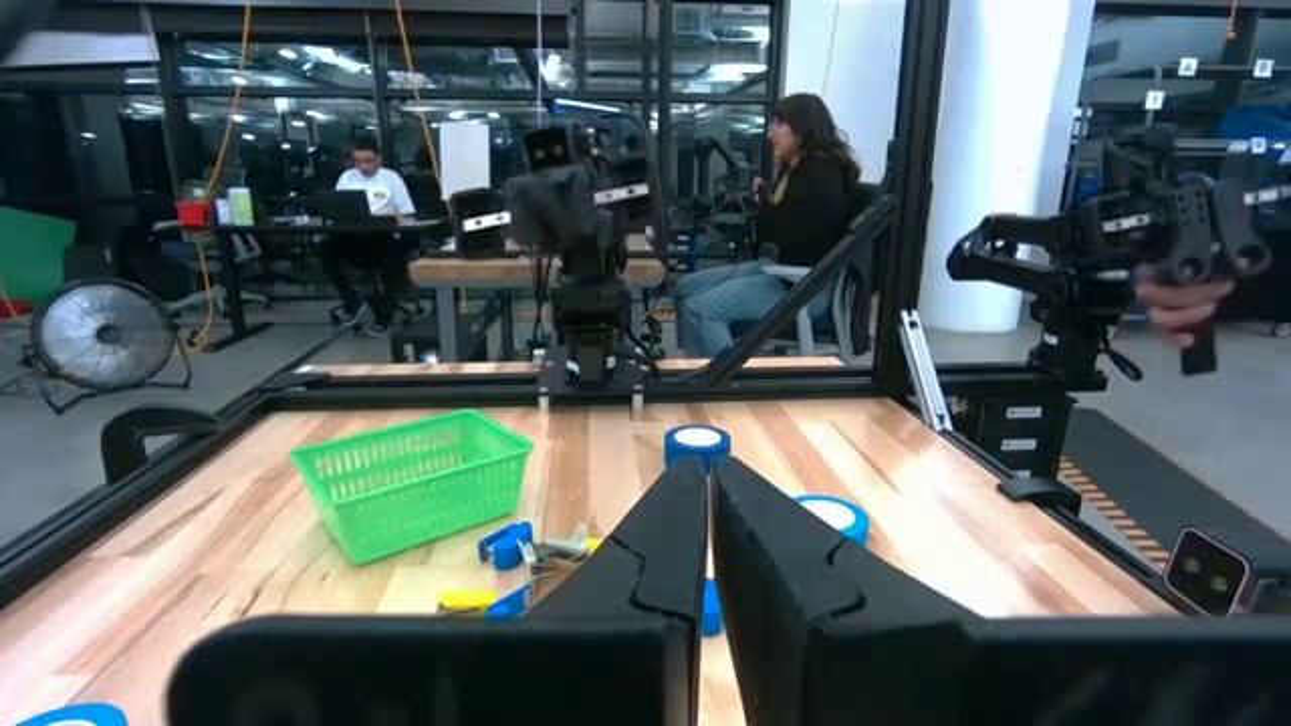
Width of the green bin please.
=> Approximately 143 mm.
